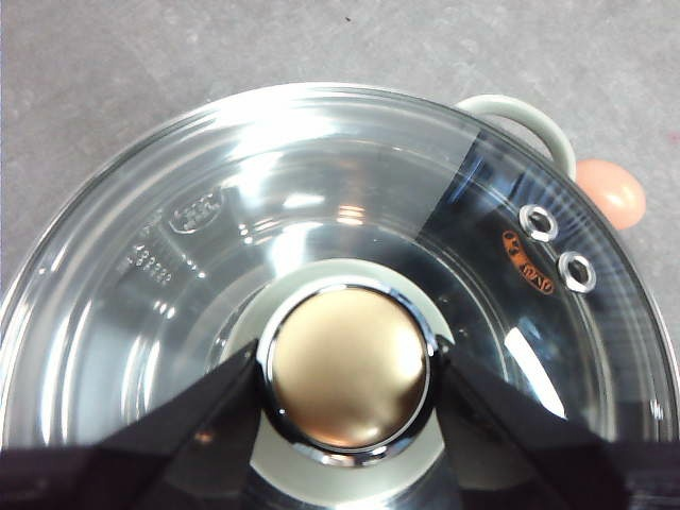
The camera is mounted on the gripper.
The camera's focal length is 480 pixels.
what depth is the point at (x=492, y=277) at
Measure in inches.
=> ~8.7 inches
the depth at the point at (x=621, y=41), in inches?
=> ~15.8 inches
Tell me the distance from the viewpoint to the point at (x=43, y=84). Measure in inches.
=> ~14.0 inches
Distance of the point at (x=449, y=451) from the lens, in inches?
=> ~4.9 inches
